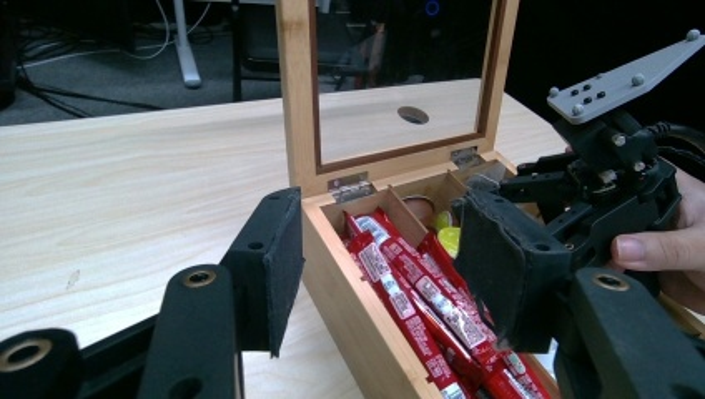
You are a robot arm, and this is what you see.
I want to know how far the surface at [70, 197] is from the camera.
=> It's 324mm away.
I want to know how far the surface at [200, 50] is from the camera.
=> It's 1865mm away.
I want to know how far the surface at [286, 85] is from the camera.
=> It's 242mm away.
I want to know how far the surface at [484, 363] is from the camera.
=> It's 203mm away.
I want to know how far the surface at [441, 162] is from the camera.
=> It's 344mm away.
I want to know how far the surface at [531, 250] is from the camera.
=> It's 73mm away.
